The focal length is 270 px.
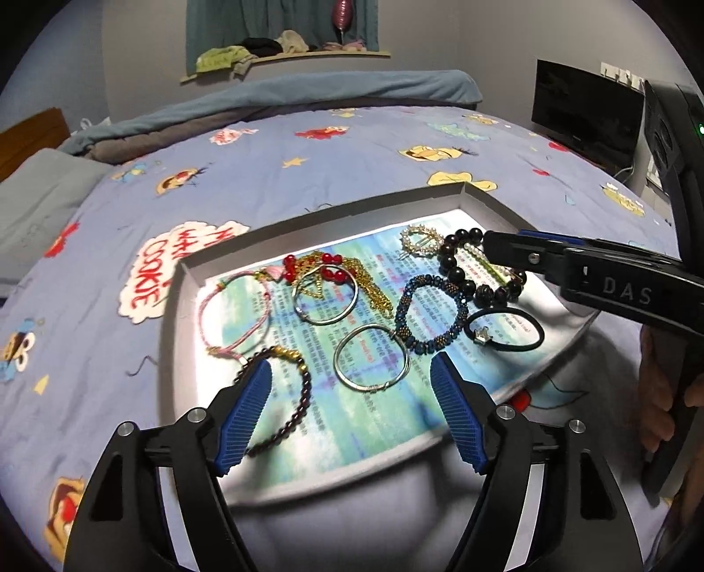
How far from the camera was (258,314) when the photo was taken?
0.635 feet

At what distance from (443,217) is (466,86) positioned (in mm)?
1080

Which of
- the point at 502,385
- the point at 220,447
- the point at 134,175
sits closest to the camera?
the point at 220,447

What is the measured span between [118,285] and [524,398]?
38.2cm

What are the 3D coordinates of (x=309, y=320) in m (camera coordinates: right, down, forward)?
(-0.029, 0.021, 0.184)

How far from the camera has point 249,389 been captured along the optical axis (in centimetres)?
8.8

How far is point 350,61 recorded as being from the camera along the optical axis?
157.0 centimetres

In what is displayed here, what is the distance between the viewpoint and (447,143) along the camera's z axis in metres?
0.488

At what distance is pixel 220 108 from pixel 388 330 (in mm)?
995

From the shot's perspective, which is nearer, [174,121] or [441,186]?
[441,186]

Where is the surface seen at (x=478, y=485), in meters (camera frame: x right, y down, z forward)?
(0.066, 0.101, 0.103)

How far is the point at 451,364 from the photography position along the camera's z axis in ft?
0.334

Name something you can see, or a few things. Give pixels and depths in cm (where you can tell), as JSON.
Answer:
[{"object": "gold chain", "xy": [368, 285]}, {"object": "silver bangle", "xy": [372, 359]}, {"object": "shallow grey tray", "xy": [189, 281], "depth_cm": 20.4}, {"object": "blue cartoon-print bedspread", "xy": [307, 149], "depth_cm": 47.4}, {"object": "pink cord bracelet", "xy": [232, 312]}, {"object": "pearl clip", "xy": [418, 242], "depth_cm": 24.0}]

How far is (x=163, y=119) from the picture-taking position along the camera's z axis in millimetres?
663

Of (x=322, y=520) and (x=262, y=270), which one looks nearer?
(x=322, y=520)

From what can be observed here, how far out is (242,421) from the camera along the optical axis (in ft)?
0.257

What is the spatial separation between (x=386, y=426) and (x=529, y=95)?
6.543 ft

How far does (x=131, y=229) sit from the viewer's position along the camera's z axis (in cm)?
30.7
